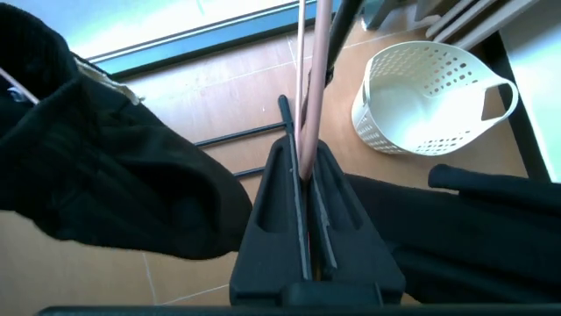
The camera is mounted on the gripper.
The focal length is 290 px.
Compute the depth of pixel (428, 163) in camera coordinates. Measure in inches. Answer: 47.5
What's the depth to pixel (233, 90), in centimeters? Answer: 126.2
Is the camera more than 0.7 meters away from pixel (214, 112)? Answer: yes
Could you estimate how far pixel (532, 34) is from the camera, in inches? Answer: 40.7
